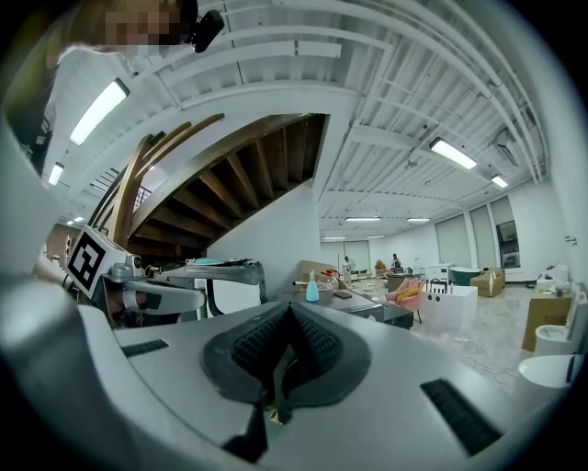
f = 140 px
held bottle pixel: no held bottle in view
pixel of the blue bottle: (312, 290)
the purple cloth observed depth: no purple cloth visible
